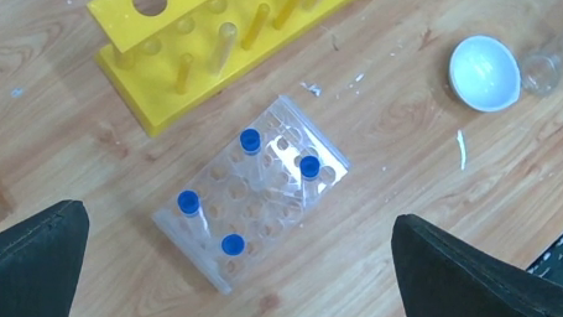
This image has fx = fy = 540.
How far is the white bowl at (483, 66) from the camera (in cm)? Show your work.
Physical size ≈ 6.5 cm
Opposite edges: (485, 36), (485, 112)
Size in pixels = 112 − 36 = 76 px
Depth = focal length × physical size / size in pixels = 540 × 6.5 / 76 = 46.2 cm
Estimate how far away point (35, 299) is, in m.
0.115
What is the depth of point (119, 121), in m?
0.409
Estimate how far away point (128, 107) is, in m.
0.411
